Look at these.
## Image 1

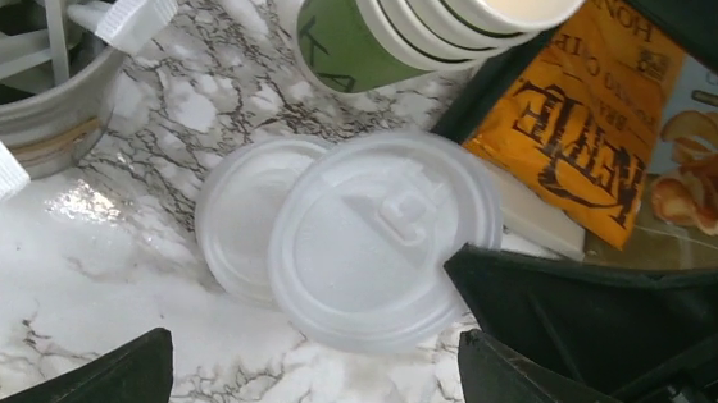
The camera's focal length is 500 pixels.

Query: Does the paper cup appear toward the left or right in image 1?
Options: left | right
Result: right
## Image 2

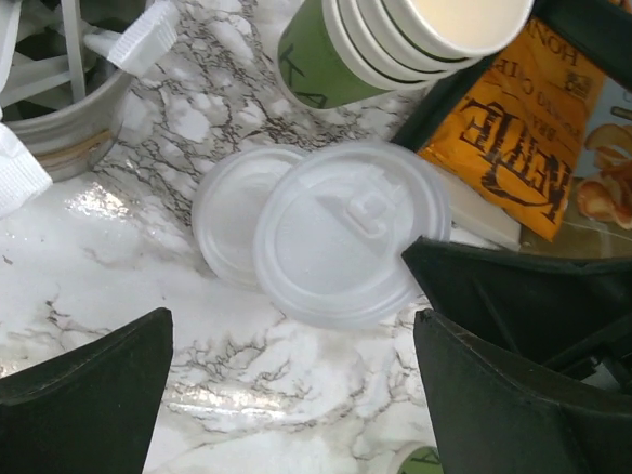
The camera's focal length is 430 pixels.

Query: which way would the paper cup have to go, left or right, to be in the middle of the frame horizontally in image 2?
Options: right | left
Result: left
